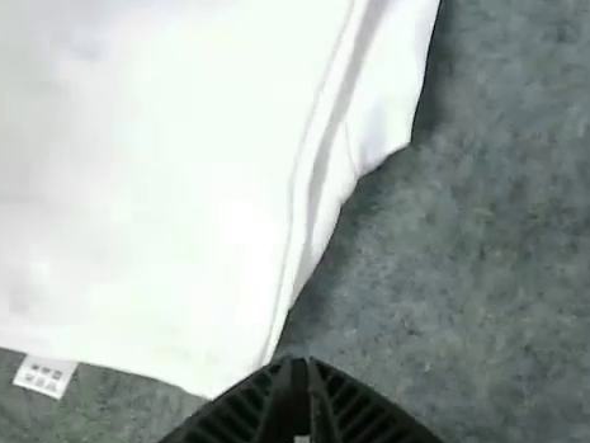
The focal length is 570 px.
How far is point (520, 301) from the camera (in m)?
0.195
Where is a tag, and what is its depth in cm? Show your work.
Position in the image: (45, 375)
Opposite edges: (21, 365), (69, 381)
Apparent size = sqrt((69 - 21)**2 + (381 - 365)**2) = 51 px
Actual size ~ 1.6 cm
Distance from the camera = focal length * actual size / apparent size = 570 * 1.6 / 51 = 17.9 cm
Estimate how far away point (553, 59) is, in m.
0.172
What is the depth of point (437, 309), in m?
0.194
